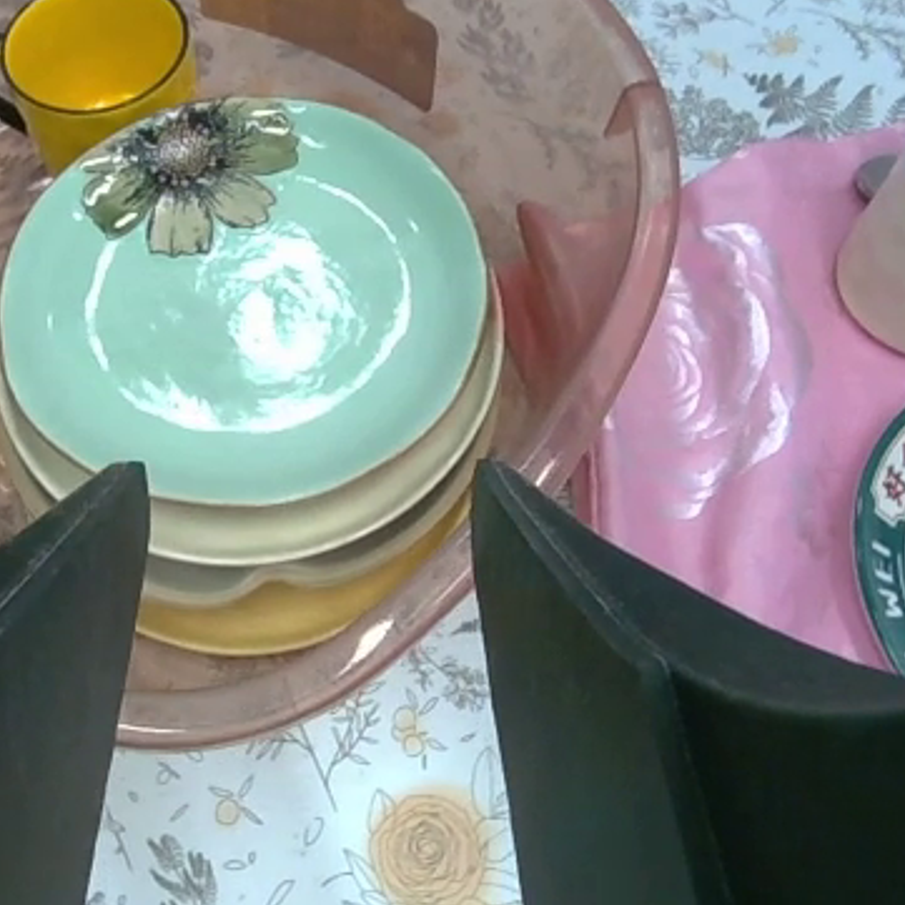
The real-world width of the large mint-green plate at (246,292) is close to 19.3cm.
